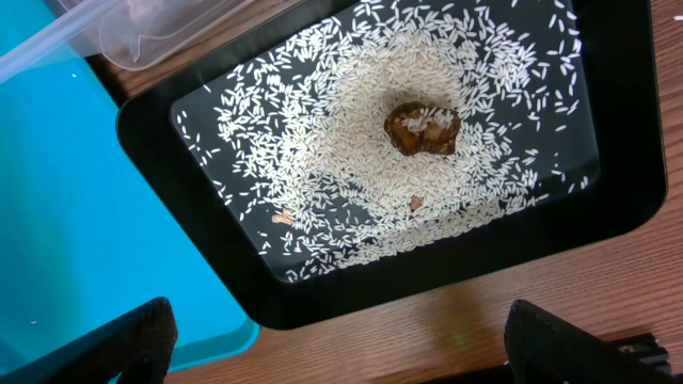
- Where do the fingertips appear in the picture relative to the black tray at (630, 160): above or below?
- Below.
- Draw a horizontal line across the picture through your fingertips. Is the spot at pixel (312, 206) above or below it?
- Above.
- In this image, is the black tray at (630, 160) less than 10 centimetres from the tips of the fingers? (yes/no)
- No.
